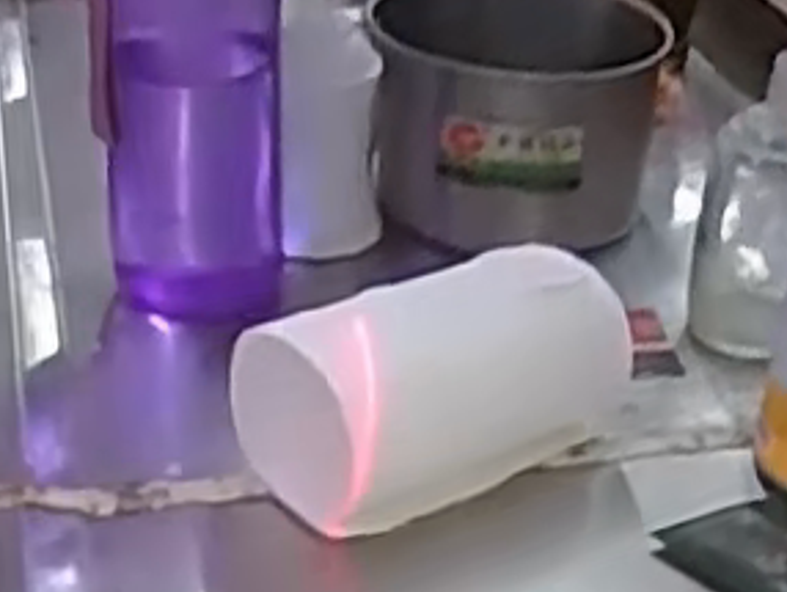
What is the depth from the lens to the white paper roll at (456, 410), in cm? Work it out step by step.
Edge pixels: (240, 451), (629, 326)
Actual size across the view ≈ 14.6 cm
Apparent size = √((629 - 240)² + (451 - 326)²) = 409 px
Focal length ≈ 1610 px
Distance = focal length × actual size / apparent size = 1610 × 14.6 / 409 = 57.5 cm
